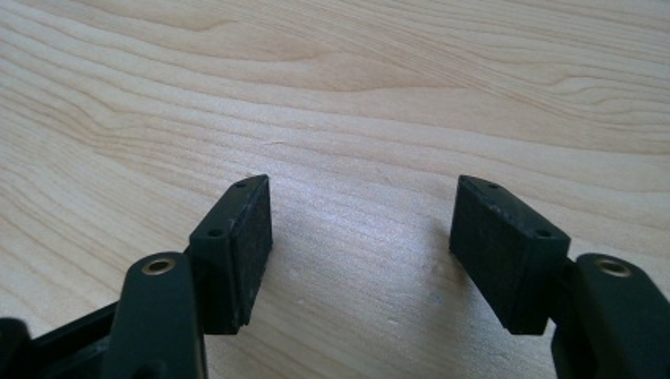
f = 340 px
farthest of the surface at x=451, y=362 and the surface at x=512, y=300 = The surface at x=451, y=362
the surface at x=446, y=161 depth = 4.9 in
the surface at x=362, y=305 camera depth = 4.0 in
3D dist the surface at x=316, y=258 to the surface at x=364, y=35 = 4.2 in
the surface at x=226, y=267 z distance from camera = 2.6 in
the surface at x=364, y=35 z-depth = 6.2 in
